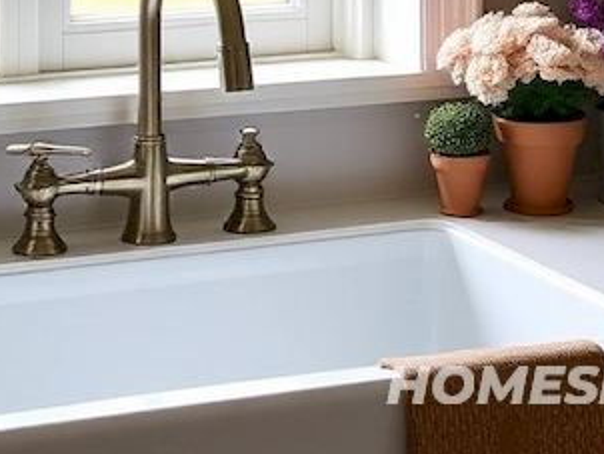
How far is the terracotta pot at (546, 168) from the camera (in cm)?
248.2
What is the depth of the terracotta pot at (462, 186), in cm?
247.7
